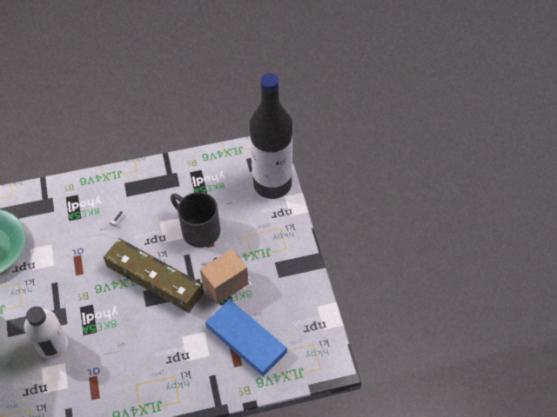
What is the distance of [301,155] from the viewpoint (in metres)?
2.78

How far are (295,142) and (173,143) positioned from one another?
40.2cm

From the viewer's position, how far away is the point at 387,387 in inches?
92.48

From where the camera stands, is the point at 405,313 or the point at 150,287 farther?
the point at 405,313

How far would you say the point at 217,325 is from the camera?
1482 mm

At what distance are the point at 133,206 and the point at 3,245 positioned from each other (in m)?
0.25

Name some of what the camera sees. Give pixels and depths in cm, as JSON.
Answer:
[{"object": "mug", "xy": [197, 214], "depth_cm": 162.3}, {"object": "box", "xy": [154, 274], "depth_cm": 151.9}]

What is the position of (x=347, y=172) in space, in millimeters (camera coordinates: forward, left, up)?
(2746, -222, 116)

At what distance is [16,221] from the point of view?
1.61 m

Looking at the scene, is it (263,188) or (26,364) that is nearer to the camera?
(26,364)

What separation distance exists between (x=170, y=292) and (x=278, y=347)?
21.4 cm

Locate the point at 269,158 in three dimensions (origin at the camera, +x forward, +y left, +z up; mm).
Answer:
(1540, 16, 90)

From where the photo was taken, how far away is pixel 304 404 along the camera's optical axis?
2.33m

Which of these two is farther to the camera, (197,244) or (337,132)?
(337,132)

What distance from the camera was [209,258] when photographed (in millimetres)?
1580

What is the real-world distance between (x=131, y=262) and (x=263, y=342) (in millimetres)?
280

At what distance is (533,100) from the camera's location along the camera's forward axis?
2.90 metres

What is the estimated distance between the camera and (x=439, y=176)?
2.73 meters
